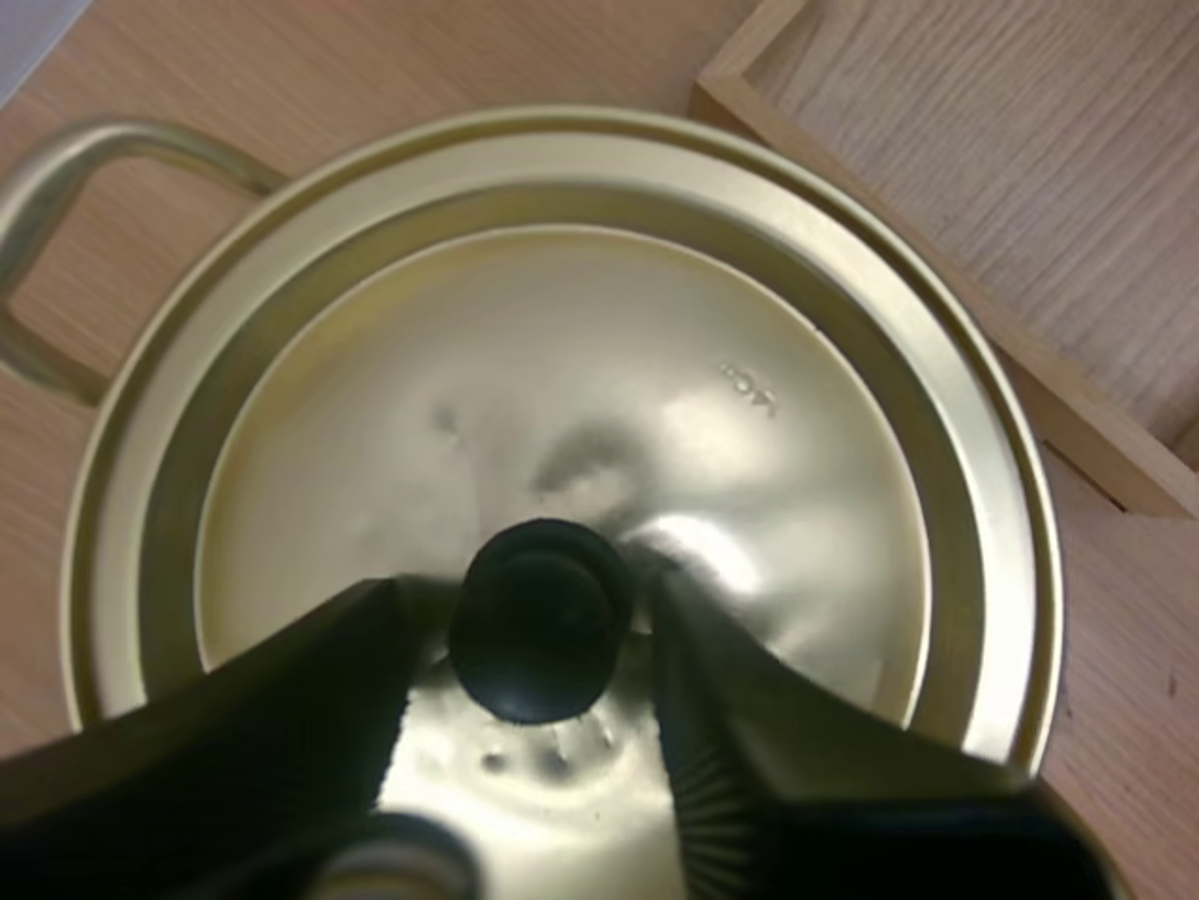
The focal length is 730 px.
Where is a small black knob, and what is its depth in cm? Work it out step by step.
Position in the image: (538, 627)
Edges: (512, 720), (570, 524)
Span in pixels = √((570 − 512)² + (720 − 524)²) = 204 px
Physical span ≈ 3.3 cm
Depth = focal length × physical span / span in pixels = 730 × 3.3 / 204 = 11.8 cm
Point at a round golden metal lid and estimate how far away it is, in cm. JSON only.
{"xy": [619, 323], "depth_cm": 12.7}
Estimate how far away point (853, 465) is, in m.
0.126
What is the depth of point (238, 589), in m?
0.131
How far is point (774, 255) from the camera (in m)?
0.125
